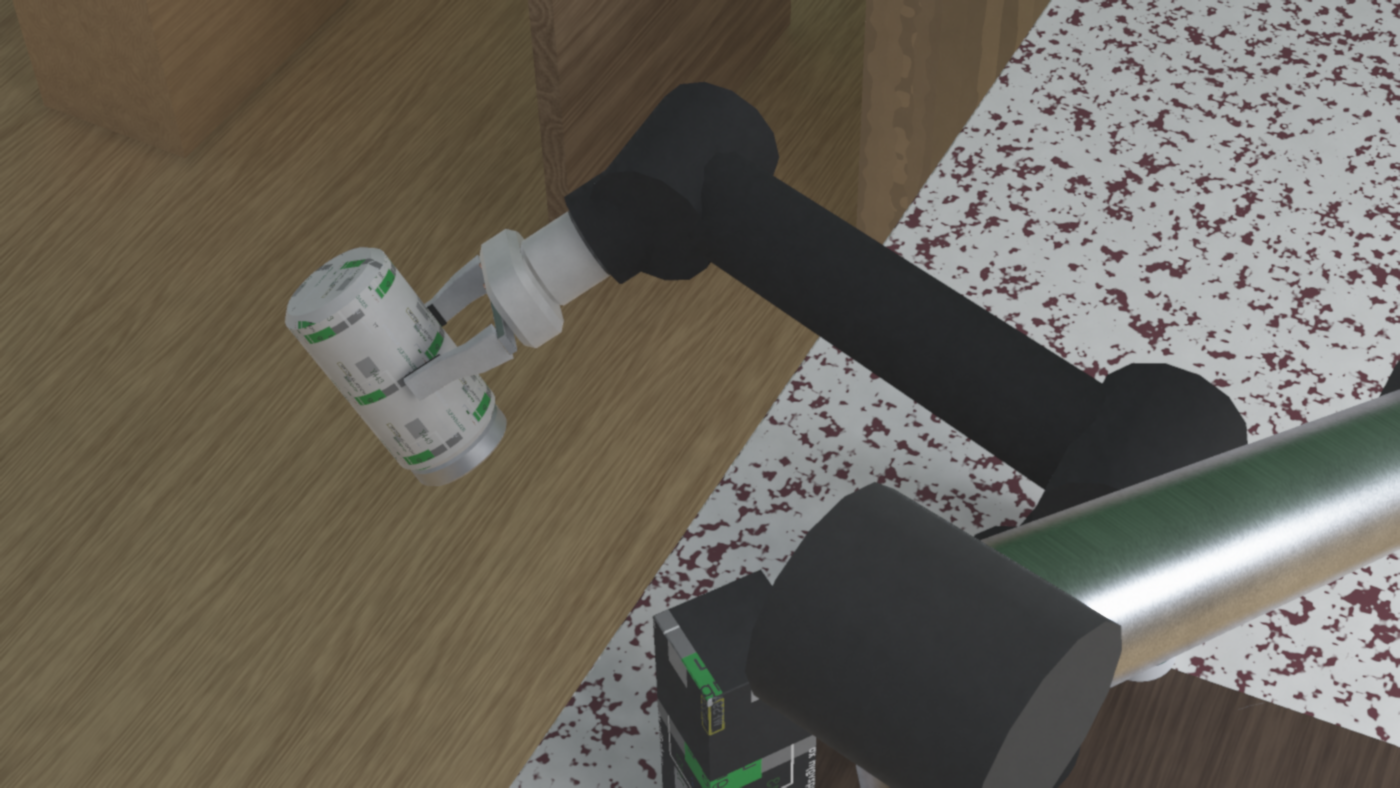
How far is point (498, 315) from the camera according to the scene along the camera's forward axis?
1418mm

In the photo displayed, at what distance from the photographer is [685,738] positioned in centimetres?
129.8

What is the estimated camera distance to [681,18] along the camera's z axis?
267.2 centimetres

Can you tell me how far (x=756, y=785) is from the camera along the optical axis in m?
1.31

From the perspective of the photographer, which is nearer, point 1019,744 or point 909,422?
point 1019,744

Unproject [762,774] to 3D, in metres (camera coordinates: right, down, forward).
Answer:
(0.036, 0.220, 1.305)

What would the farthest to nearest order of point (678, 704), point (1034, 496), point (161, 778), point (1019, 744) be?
point (161, 778) → point (1034, 496) → point (678, 704) → point (1019, 744)

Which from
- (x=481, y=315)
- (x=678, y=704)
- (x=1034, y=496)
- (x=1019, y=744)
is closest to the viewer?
(x=1019, y=744)

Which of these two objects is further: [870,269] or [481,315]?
[481,315]

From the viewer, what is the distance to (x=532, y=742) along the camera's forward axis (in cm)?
224.3

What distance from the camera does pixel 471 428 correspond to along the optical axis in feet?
4.76

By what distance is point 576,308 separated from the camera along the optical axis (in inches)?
104.46

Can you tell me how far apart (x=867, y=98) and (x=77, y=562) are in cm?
100.5

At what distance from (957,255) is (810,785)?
0.54 m

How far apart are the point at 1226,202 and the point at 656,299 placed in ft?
3.30

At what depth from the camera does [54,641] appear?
7.673 feet

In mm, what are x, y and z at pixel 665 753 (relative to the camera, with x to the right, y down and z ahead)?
(-21, 216, 1355)

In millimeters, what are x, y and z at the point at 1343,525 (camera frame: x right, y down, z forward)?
(240, 49, 841)

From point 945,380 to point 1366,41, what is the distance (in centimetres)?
82.5

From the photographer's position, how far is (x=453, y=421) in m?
1.44

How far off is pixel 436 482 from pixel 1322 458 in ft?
2.43

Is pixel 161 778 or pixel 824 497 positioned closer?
pixel 824 497

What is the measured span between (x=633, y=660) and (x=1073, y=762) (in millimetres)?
292
